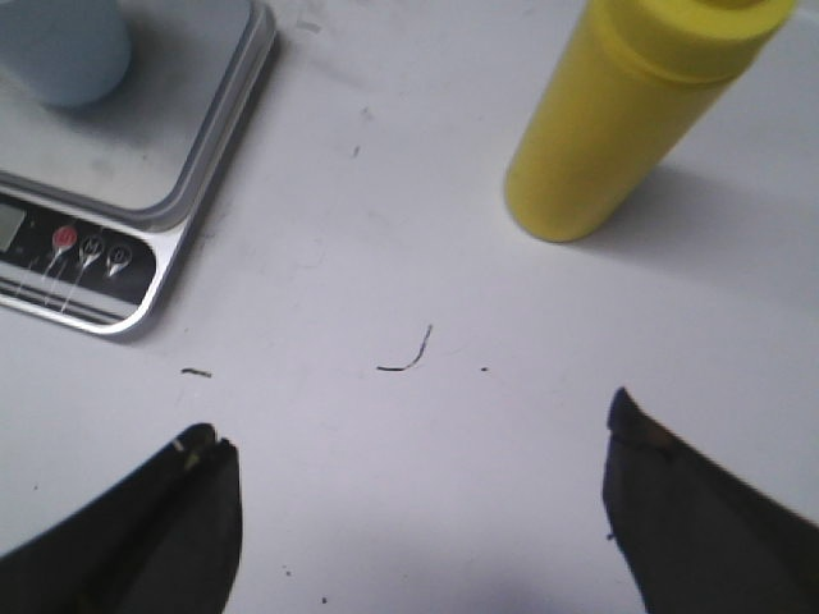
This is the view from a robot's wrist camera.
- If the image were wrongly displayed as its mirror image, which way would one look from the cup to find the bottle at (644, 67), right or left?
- left
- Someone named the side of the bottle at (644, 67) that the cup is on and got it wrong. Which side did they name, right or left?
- right
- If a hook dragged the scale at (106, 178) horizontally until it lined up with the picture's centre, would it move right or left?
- right
